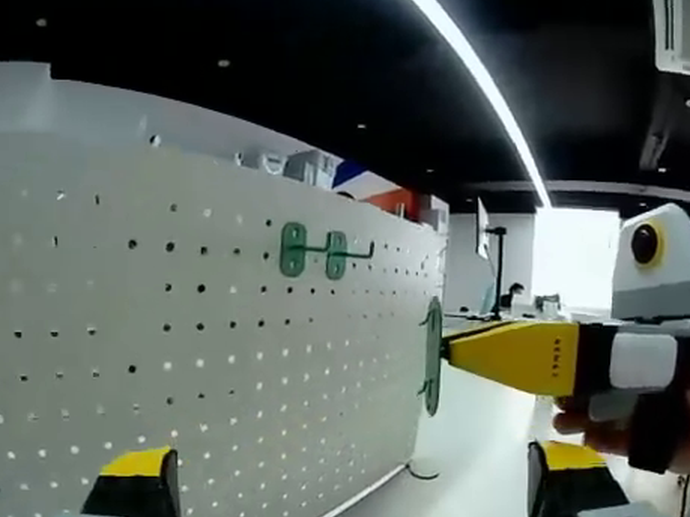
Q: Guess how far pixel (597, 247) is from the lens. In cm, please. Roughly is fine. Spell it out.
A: Four hundred seventeen centimetres
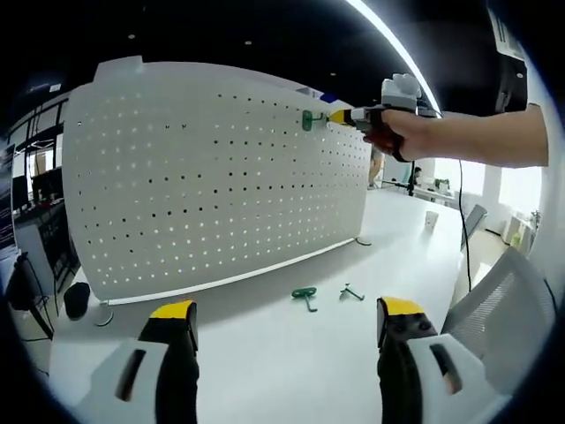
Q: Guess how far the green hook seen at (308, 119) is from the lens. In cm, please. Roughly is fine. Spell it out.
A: Thirty-four centimetres
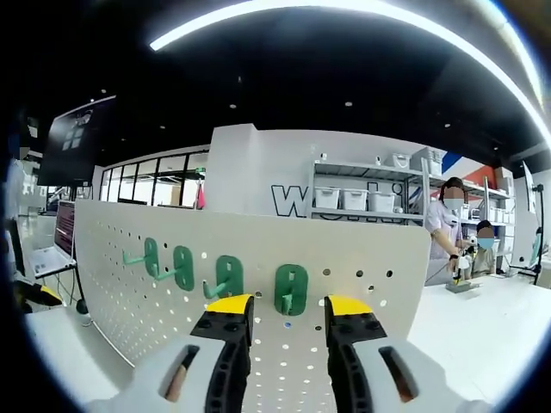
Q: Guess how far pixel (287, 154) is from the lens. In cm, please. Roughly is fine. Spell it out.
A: Two hundred seventy centimetres
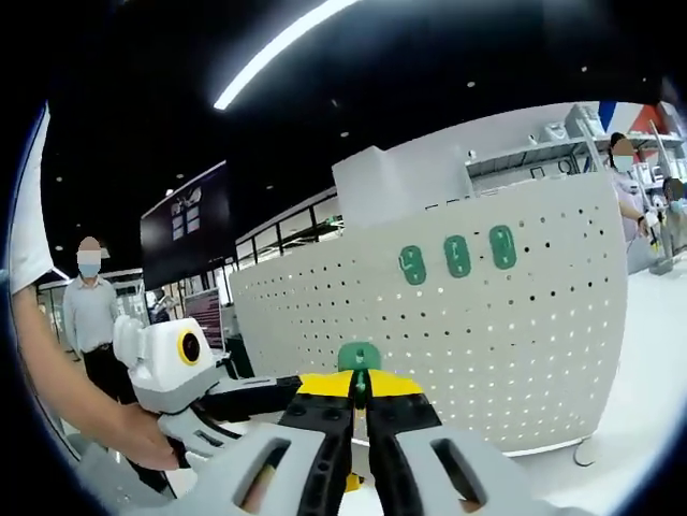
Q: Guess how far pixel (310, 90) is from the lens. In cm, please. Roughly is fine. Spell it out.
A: One hundred seventy-five centimetres
